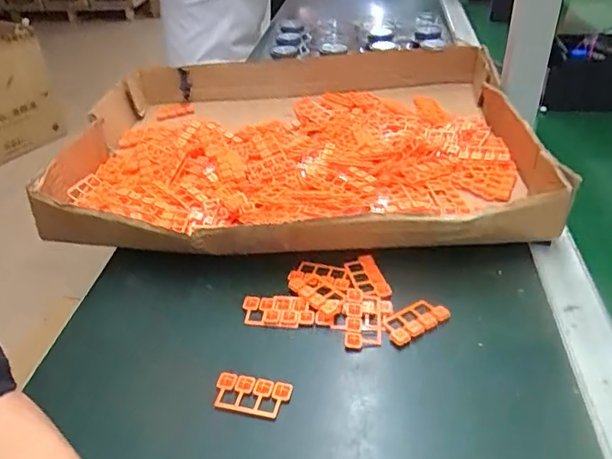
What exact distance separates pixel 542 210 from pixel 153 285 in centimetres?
34.3

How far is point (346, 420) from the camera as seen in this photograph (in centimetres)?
34.9

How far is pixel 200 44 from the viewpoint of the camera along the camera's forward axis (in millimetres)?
1304

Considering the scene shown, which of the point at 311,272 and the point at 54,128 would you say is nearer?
the point at 311,272

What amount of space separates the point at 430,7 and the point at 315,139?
2.072 ft

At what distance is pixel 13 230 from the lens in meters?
1.890

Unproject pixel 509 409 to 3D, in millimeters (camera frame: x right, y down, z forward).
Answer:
(136, 120, 351)

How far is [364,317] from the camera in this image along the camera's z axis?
41.6 centimetres

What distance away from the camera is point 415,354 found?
0.394 m

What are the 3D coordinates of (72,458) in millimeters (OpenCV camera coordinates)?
(-130, 127, 286)

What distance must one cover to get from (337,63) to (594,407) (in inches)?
22.82

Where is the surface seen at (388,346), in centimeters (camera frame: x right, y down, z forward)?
(6.3, 8.9, 39.8)

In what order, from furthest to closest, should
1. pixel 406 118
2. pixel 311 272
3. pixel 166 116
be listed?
pixel 166 116 > pixel 406 118 > pixel 311 272

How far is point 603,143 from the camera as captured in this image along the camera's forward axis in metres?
0.814

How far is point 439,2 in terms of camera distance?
42.43 inches

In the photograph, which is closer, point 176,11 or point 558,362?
point 558,362

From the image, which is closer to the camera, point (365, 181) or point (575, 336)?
point (575, 336)

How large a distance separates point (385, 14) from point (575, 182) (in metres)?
0.959

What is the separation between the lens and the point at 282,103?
762 millimetres

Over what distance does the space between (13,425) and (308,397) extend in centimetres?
18.3

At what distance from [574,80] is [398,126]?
320 millimetres

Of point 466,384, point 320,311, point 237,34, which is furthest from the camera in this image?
point 237,34

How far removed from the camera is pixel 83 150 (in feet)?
6.606
